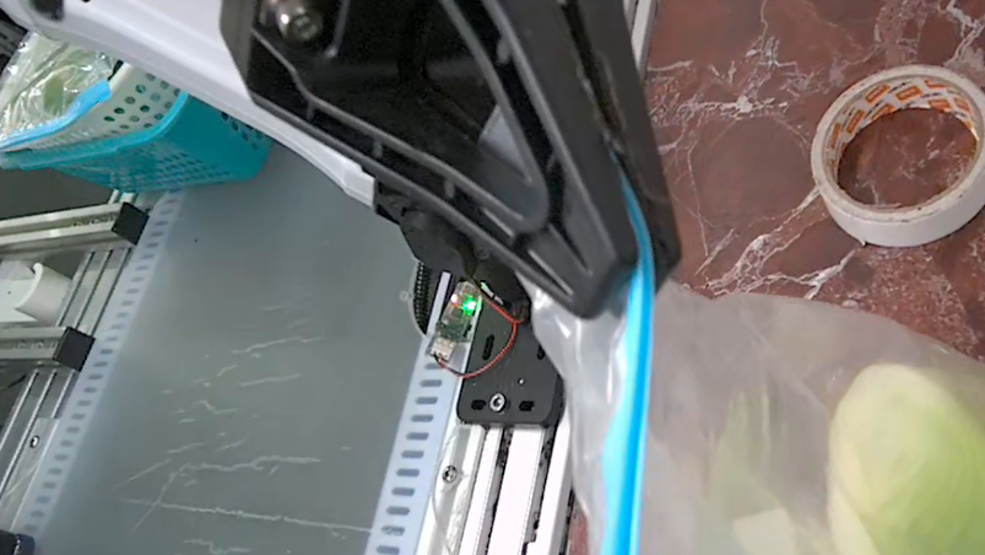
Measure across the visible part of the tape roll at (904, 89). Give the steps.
Real span ~ 9.7 cm
Edges: (894, 68), (915, 244)
Span in pixels = sqrt((915 - 894)**2 + (244 - 68)**2) = 177 px
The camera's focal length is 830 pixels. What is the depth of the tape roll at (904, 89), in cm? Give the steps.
Distance = focal length * real span / span in pixels = 830 * 9.7 / 177 = 45.5 cm
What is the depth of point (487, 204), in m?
0.12
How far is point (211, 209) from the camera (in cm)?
74.1
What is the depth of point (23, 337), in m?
0.76
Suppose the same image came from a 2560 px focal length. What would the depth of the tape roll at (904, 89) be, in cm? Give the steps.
Distance = focal length * real span / span in pixels = 2560 * 9.7 / 177 = 140.3 cm
